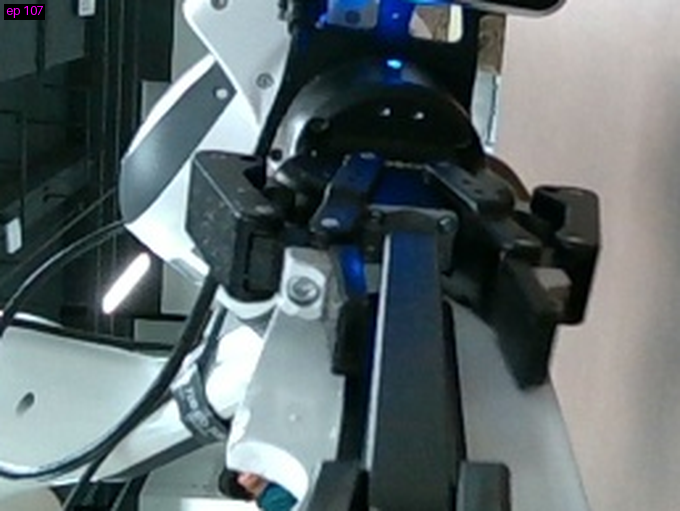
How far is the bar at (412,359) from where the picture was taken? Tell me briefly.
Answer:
Approximately 0.192 m.
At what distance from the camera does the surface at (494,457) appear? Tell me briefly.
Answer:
About 0.202 m.
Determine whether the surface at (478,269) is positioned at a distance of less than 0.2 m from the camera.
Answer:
no
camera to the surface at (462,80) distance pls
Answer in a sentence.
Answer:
Its depth is about 0.331 m.
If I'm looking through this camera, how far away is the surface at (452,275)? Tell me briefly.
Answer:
0.268 m, roughly.
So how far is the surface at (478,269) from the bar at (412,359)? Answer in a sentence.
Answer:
I'd say 0.078 m.
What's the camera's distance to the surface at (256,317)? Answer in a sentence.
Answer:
That's 0.314 m.
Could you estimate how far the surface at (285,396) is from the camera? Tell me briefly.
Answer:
0.251 m from the camera.
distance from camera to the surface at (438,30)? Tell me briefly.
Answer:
0.334 m or so.
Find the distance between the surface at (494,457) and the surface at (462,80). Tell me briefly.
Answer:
0.162 m
